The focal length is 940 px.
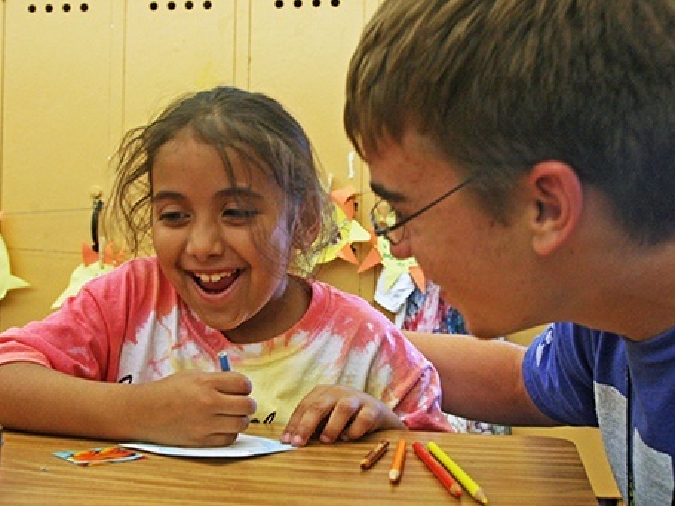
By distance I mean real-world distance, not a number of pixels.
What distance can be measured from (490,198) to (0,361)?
0.65 m

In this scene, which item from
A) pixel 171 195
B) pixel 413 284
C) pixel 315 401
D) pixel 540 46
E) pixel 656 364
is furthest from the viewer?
pixel 413 284

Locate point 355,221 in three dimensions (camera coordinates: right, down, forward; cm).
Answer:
(5, -8, 247)

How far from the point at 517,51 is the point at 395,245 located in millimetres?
222

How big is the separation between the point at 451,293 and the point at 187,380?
0.33 m

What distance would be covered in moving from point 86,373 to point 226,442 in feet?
1.15

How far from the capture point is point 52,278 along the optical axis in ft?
8.41

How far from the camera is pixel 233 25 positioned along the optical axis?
253 centimetres

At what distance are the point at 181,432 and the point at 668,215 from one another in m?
0.51

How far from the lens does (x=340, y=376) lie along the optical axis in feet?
4.27

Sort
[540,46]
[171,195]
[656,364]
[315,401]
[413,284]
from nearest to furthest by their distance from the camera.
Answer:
[540,46], [656,364], [315,401], [171,195], [413,284]

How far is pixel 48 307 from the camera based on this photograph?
8.41ft

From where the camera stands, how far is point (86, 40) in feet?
8.41

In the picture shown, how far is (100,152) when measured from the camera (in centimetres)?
255

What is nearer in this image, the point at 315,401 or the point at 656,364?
the point at 656,364

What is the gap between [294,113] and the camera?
8.17 feet

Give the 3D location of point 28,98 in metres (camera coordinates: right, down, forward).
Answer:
(-0.85, -0.43, 2.58)

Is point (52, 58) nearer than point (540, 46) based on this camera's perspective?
No

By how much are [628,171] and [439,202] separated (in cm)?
15

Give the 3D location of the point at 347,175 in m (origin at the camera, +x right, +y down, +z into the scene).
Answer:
(0.03, -0.20, 2.48)

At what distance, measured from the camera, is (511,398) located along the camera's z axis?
1237mm

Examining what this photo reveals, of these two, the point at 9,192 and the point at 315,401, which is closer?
the point at 315,401

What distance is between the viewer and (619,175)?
74 cm
